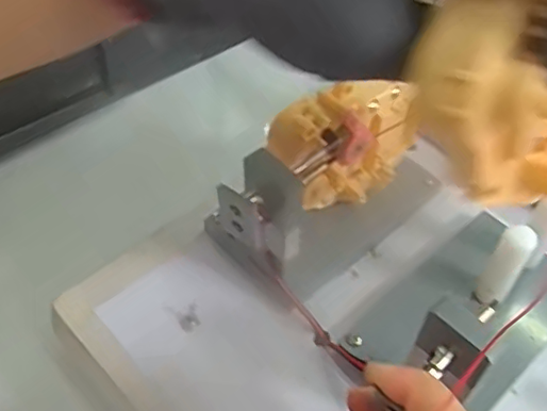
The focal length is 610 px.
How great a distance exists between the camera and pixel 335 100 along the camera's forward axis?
28.5cm

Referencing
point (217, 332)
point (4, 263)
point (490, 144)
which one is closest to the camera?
point (490, 144)

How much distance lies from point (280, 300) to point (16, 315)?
17.8 centimetres

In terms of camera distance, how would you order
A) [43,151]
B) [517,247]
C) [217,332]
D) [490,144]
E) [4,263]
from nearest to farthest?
[490,144], [517,247], [217,332], [4,263], [43,151]

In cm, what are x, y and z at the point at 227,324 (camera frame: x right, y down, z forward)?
(-2.3, 5.9, 30.2)

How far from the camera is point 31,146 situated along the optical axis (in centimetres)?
46.2

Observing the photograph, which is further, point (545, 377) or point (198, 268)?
point (198, 268)

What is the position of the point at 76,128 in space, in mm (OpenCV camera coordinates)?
(-153, -60, 481)

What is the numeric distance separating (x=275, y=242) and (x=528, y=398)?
0.139m

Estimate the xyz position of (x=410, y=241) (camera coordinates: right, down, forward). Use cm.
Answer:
(7.6, 2.0, 33.3)

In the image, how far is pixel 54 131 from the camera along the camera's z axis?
18.52 inches

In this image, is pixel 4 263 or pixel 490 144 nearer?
pixel 490 144

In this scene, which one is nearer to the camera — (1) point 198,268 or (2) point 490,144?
(2) point 490,144

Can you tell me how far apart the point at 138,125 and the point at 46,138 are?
0.076 meters

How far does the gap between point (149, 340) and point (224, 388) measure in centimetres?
4.4

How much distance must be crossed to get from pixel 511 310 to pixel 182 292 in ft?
0.547

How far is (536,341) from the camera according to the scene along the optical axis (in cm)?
29.4

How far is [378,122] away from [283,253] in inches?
3.18

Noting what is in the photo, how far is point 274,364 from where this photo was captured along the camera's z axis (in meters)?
0.290

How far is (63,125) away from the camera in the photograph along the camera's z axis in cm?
47.3

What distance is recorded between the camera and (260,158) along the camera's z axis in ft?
0.847

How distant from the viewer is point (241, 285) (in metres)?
0.315

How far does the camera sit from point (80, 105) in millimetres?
477
